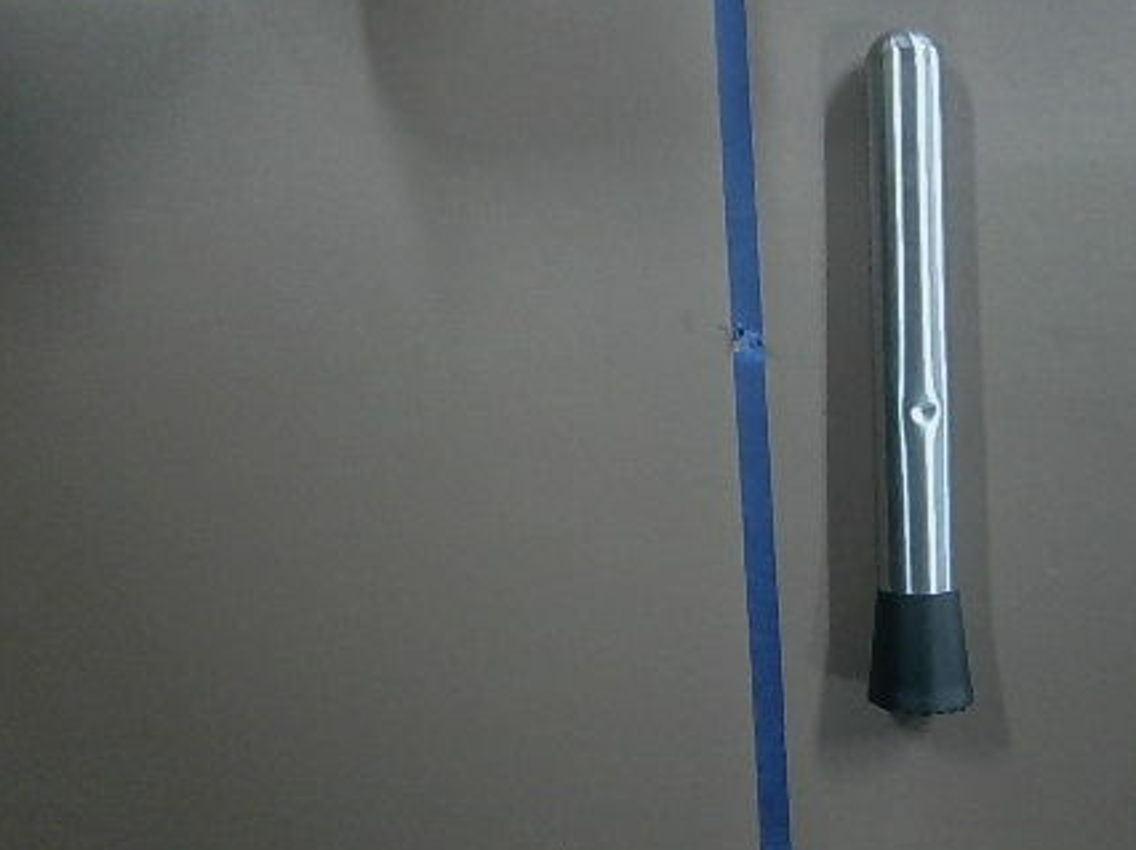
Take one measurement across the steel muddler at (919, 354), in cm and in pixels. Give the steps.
Physical span ≈ 20.6 cm
Edge pixels: (918, 33), (921, 718)
Span in pixels = sqrt((921 - 918)^2 + (718 - 33)^2) = 685 px
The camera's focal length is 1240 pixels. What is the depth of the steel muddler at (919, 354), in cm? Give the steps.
Distance from the camera = focal length * physical span / span in pixels = 1240 * 20.6 / 685 = 37.3 cm
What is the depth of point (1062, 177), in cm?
39.7
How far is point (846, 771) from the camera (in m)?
0.394
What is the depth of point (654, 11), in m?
0.394
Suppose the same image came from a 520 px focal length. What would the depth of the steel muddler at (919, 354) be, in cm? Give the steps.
Distance from the camera = focal length * physical span / span in pixels = 520 * 20.6 / 685 = 15.6 cm
